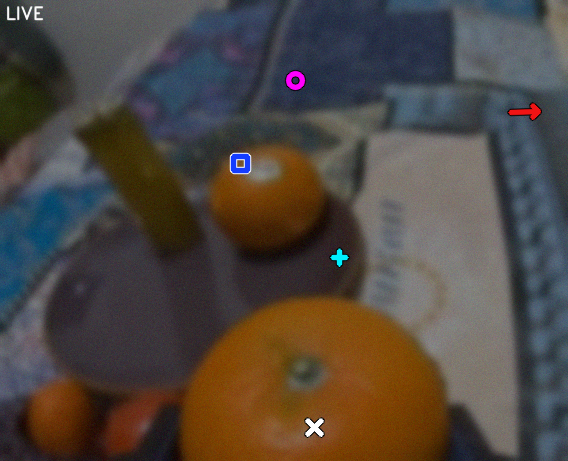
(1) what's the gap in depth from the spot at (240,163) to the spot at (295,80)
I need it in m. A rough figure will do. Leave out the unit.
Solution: 0.22
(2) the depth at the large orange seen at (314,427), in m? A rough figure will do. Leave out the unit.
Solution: 0.08
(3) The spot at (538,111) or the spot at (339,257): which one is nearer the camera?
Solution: spot at (339,257)
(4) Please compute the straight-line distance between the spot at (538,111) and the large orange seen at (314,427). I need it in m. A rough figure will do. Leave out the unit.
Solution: 0.31
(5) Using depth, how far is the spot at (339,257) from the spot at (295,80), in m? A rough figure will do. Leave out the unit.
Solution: 0.30
